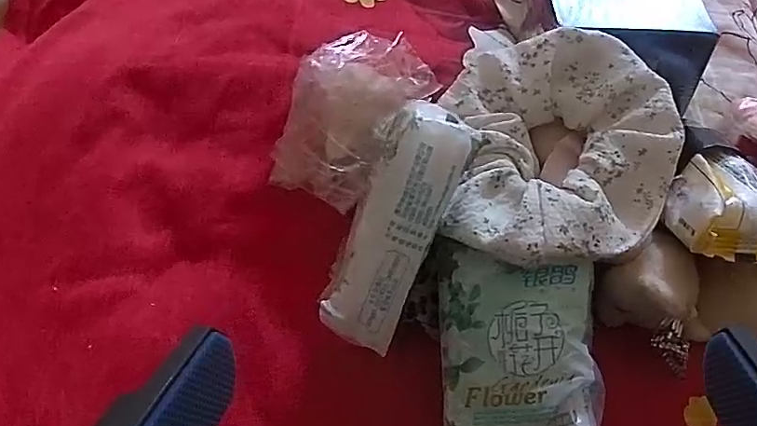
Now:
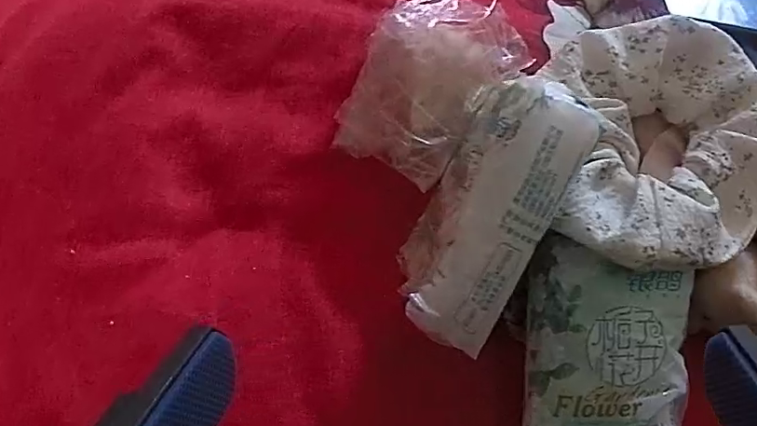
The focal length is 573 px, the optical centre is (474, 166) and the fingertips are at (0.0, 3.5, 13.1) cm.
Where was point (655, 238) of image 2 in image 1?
[539, 235]
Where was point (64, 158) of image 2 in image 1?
[45, 210]
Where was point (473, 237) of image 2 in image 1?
[366, 247]
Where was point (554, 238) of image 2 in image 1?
[449, 244]
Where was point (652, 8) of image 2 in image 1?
[548, 23]
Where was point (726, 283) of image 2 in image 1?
[633, 274]
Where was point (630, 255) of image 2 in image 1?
[516, 253]
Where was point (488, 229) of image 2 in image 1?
[377, 239]
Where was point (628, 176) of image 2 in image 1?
[519, 182]
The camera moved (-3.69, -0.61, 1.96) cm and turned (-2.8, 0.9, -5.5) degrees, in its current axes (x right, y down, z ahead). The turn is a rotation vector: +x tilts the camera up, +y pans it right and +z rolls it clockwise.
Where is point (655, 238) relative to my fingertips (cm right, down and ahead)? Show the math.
In image 1: (539, 235)
Lens distortion: small
Without the rotation = (539, 235) rotated by (2.8, -0.9, 5.5) degrees = (524, 212)
Parallax in x = 524 − 655 = -131 px
Pixels from centre = 524 − 474 = 50 px
Depth = (focal length × move right − pixels from centre × move ahead) ÷ parallax = (573 × (-3.69) − 50 × 1.96) ÷ (-131) = (-2114.37 − 98) ÷ (-131) = -2212.37 ÷ (-131) = 16.9 cm
Right of the camera ≈ 5.6 cm
Down from the camera ≈ 2.2 cm
From the fingertips = (right, down, depth) − fingertips = (5.6, 2.2, 16.9) − (0.0, 3.5, 13.1) = (5.6, -1.3, 3.8) cm
Would the fingertips close on that exact spot? no
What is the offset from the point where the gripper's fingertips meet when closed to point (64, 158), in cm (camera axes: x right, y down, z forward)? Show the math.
In image 1: (45, 210)
Lens distortion: too large to triangulate
Estimated depth ≈ 17.8 cm
Right of the camera ≈ -15.6 cm
Down from the camera ≈ -0.3 cm
From the fingertips = (right, down, depth) − fingertips = (-15.6, -0.3, 17.8) − (0.0, 3.5, 13.1) = (-15.6, -3.8, 4.7) cm
Would the fingertips close on that exact spot? no
